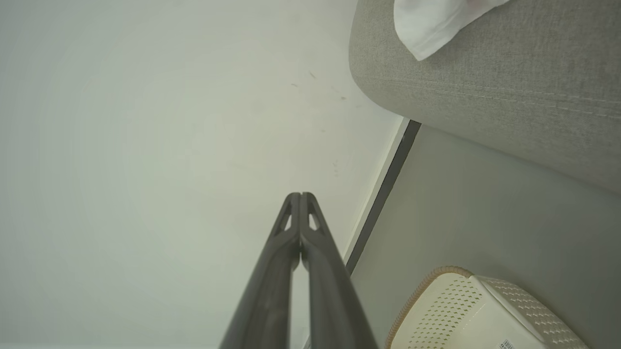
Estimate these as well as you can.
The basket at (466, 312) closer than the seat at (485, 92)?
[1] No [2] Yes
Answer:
[1]
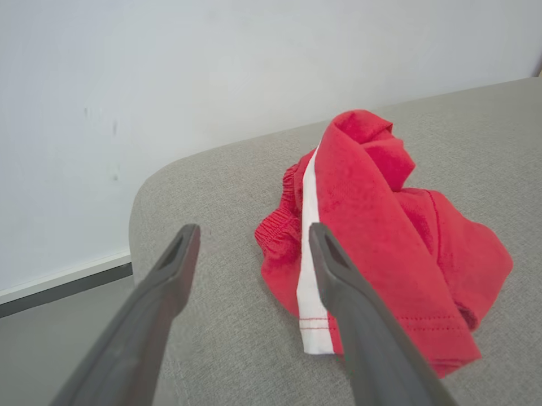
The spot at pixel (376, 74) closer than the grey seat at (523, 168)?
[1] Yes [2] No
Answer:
[2]
